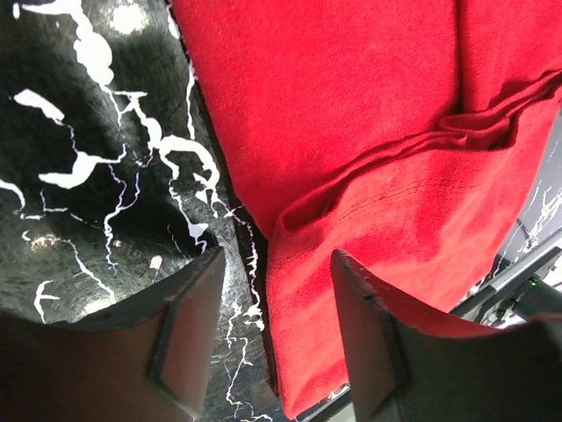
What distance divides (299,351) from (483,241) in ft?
0.575

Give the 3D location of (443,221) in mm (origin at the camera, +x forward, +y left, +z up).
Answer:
(198, -94, -4)

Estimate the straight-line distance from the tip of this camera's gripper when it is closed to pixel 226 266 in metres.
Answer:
0.027

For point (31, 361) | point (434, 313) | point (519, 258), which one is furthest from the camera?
point (519, 258)

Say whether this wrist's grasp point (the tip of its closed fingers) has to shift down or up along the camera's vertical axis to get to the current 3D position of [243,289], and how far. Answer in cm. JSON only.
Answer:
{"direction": "down", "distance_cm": 1.9}

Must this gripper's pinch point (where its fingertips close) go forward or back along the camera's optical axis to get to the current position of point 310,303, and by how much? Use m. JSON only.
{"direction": "forward", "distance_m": 0.033}

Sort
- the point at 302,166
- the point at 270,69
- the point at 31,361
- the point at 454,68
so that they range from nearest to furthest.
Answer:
the point at 31,361, the point at 270,69, the point at 302,166, the point at 454,68

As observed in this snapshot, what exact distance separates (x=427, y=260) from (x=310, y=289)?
87mm

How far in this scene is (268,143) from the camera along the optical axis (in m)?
0.130

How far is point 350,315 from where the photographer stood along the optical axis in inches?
4.55

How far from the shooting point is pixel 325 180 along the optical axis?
0.151 metres

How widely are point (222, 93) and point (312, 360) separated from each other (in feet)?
0.605

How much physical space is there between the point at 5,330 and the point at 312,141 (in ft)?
0.386

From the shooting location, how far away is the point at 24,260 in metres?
0.108

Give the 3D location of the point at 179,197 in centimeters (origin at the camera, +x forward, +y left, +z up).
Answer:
(12.8, 3.8, 0.6)

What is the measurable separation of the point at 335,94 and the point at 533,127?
0.162 metres

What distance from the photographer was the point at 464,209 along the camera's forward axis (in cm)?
20.2

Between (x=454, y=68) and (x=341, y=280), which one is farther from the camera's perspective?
(x=454, y=68)

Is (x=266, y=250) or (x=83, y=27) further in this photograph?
(x=266, y=250)

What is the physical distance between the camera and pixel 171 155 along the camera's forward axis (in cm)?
11.7

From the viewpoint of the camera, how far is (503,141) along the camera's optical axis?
194 mm

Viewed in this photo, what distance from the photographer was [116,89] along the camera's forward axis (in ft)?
0.322

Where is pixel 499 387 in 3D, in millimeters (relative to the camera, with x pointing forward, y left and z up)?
(42, -27, -22)

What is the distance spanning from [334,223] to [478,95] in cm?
10.4

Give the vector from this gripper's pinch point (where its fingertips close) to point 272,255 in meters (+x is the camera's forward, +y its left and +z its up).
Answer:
(0.000, 0.002, 0.001)

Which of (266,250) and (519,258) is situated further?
(519,258)

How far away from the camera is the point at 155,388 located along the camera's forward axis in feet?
0.244
